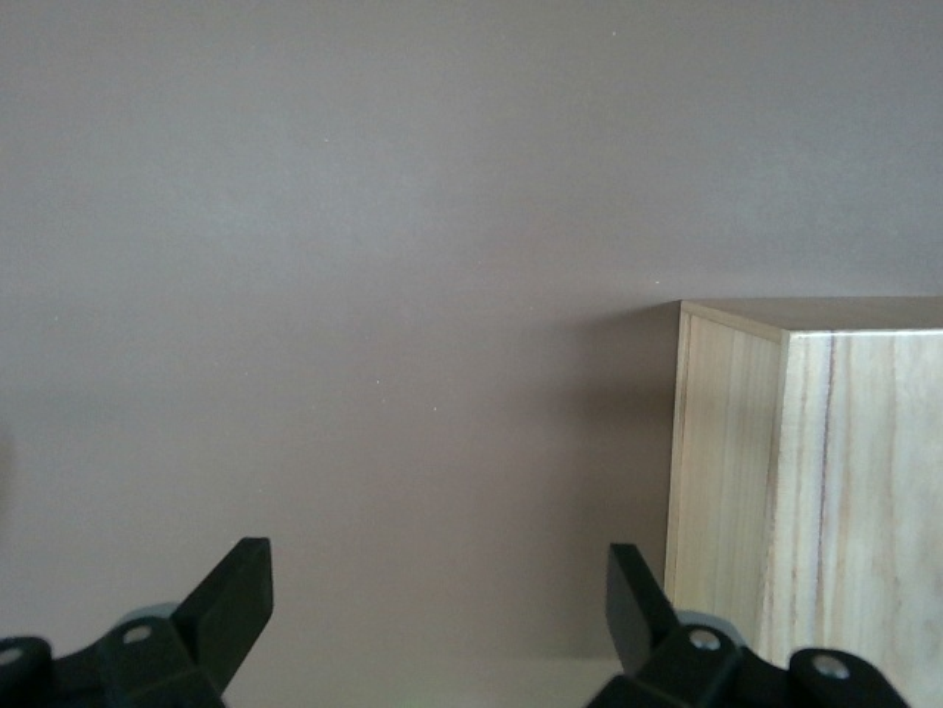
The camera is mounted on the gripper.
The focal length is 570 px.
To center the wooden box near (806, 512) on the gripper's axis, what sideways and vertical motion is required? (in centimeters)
The in-plane displacement from the gripper axis to the wooden box near (806, 512) amounts to 23.3 centimeters to the right and 6.0 centimeters down.

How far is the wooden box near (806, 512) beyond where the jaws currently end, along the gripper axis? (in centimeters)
21.5 centimeters more.

